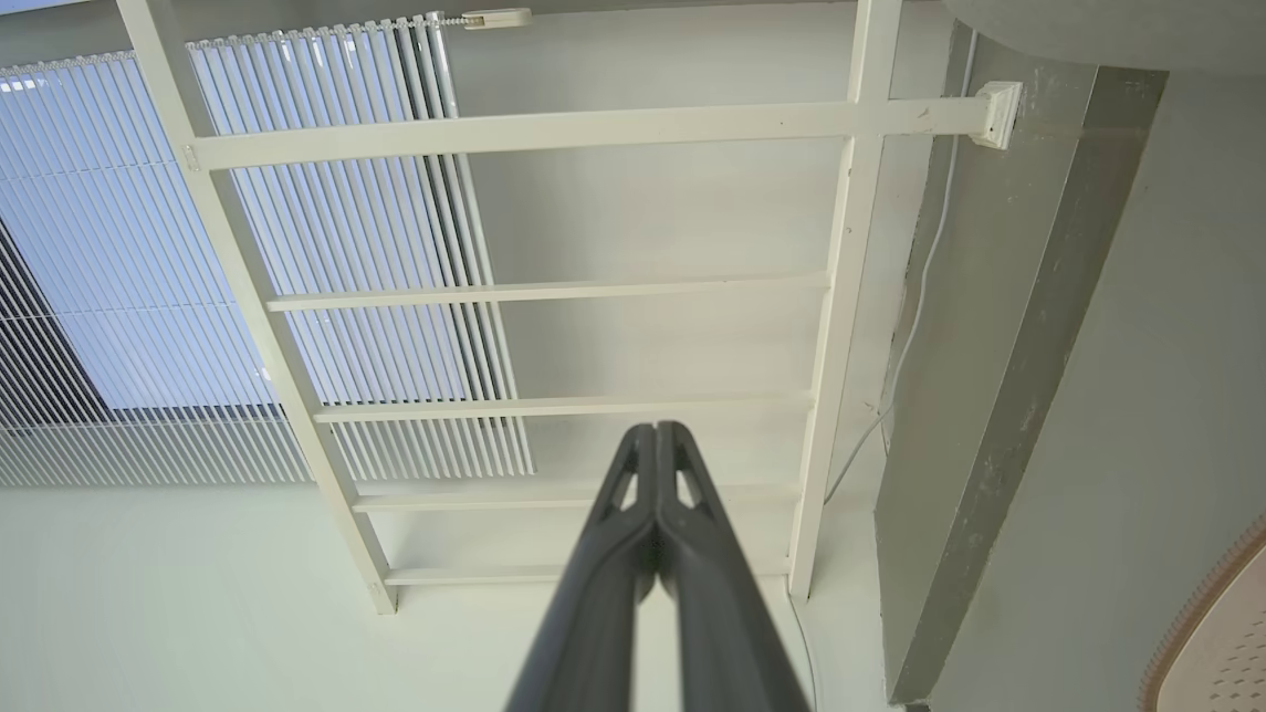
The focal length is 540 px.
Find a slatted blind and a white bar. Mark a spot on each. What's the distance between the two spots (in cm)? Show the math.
Slatted blind: pixel (101, 379), depth ~ 118.1 cm
White bar: pixel (537, 291), depth ~ 76.4 cm
Offset in the image plane ~ 108.0 cm
Depth offset = 118.1 - 76.4 = 41.7 cm
Total distance = sqrt(offset in the image plane**2 + depth offset**2) = sqrt(108.0**2 + 41.7**2) = 115.8 cm
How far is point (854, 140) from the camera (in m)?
0.650
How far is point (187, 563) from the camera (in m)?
1.232
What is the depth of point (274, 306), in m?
0.810
